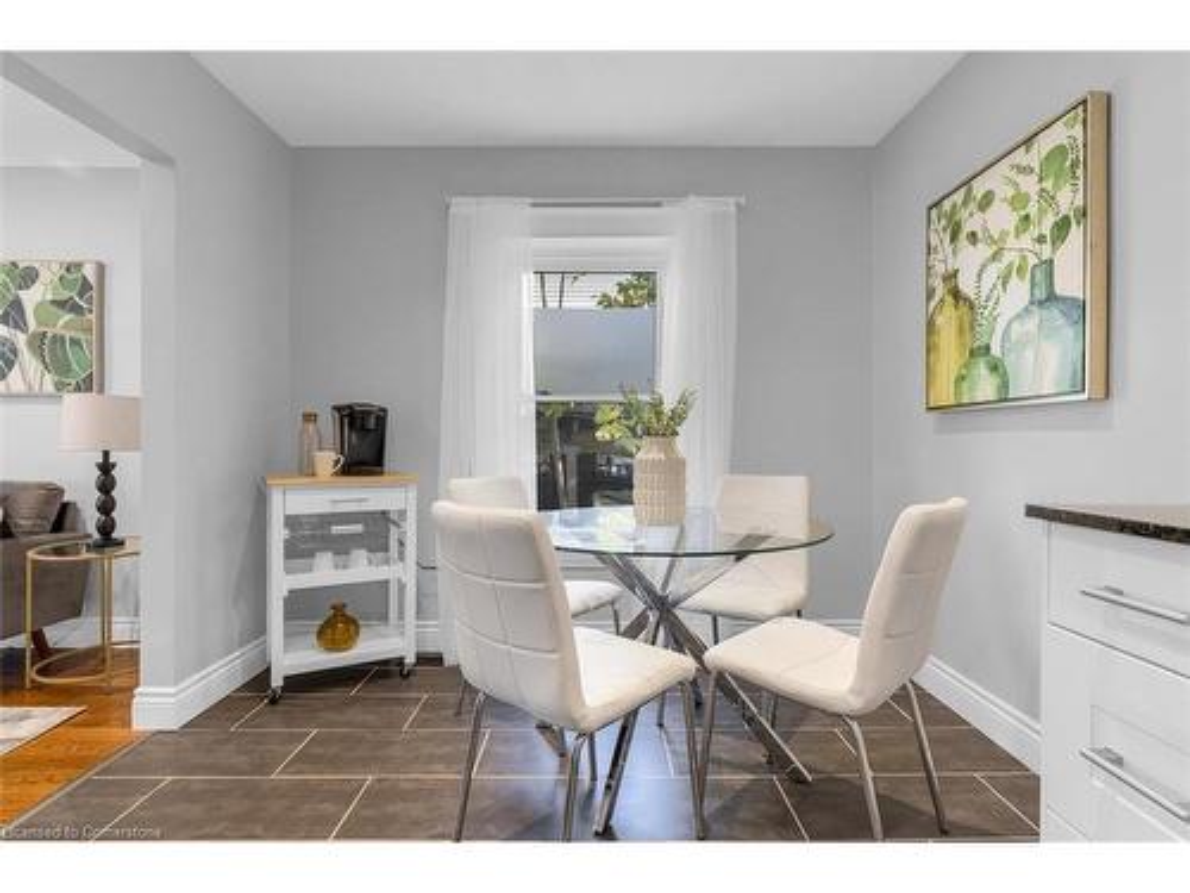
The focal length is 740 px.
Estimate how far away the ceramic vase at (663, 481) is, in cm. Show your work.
Edge pixels: (659, 436), (659, 526)
Actual size ≈ 31.0 cm
Apparent size = 526 − 436 = 90 px
Depth = focal length × actual size ÷ apparent size = 740 × 31.0 ÷ 90 = 254.9 cm
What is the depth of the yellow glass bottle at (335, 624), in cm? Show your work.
Edge pixels: (338, 602), (338, 652)
Actual size ≈ 22.5 cm
Apparent size = 652 − 602 = 50 px
Depth = focal length × actual size ÷ apparent size = 740 × 22.5 ÷ 50 = 333.0 cm
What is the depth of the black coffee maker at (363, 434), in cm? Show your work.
Edge pixels: (359, 402), (359, 474)
Actual size ≈ 33.5 cm
Apparent size = 474 − 402 = 72 px
Depth = focal length × actual size ÷ apparent size = 740 × 33.5 ÷ 72 = 344.3 cm
